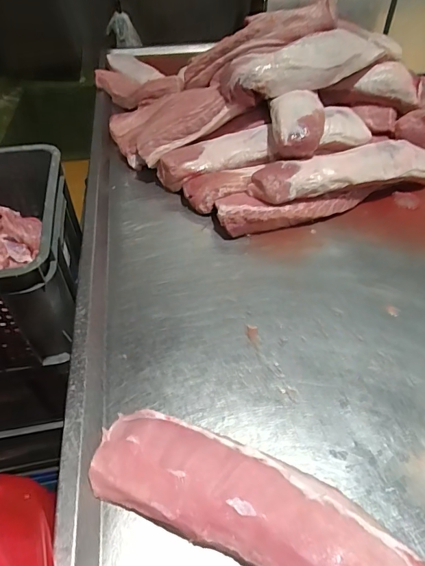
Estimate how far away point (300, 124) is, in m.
0.874
